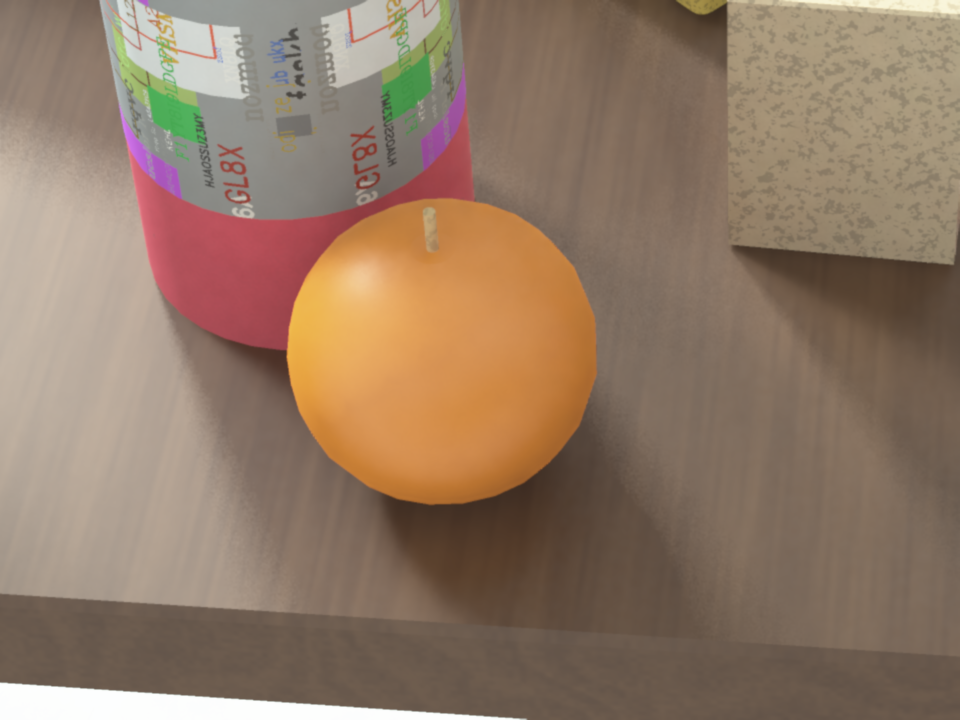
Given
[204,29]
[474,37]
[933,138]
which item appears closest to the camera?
[204,29]

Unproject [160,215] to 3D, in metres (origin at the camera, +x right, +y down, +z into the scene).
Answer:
(-0.070, -0.032, 0.694)

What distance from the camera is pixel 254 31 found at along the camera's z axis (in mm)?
638

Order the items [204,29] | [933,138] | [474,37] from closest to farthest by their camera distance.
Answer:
[204,29] < [933,138] < [474,37]

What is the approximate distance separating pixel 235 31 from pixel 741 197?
0.131 meters

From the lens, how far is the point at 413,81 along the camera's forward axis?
66.5cm

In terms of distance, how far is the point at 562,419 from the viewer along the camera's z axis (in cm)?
64.4

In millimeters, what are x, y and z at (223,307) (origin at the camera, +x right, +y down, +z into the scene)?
(-57, -12, 700)

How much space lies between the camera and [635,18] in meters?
0.776

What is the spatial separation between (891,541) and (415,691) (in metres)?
0.104

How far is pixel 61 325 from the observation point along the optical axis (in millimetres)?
714

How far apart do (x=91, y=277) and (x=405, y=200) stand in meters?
0.085

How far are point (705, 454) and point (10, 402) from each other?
0.154 meters

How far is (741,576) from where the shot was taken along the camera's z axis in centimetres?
65.1

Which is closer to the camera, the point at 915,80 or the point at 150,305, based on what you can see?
the point at 915,80

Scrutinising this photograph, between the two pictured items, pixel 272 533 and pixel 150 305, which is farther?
pixel 150 305

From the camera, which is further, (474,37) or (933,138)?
(474,37)

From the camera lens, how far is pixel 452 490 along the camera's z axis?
645 mm

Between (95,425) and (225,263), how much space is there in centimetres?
4.5

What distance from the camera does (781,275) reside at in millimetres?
711

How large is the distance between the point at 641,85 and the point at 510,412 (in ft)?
0.493

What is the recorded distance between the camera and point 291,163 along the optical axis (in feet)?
2.177

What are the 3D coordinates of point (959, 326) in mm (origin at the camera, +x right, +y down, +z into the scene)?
(105, -7, 697)
